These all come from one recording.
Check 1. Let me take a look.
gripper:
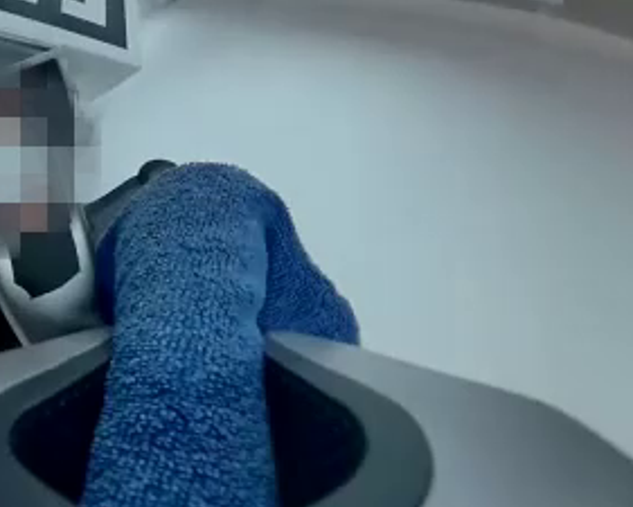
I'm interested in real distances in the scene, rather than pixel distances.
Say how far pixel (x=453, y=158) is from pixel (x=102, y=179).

1.768 metres

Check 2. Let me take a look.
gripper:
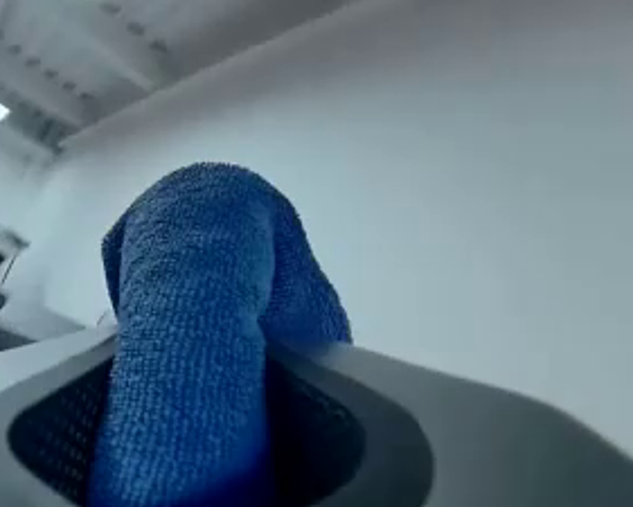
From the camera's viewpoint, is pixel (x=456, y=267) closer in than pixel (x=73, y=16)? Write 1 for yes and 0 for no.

1

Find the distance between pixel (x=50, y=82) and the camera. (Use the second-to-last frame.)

0.071 metres

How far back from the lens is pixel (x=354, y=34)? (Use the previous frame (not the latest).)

1.580 metres

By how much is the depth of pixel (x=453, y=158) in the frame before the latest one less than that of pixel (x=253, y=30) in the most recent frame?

0.639 metres

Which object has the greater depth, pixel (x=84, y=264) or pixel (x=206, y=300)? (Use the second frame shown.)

Pixel (x=84, y=264)

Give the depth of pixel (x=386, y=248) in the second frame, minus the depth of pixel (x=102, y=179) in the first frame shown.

-0.639 metres

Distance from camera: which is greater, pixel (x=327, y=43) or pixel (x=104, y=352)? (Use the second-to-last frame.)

Pixel (x=327, y=43)

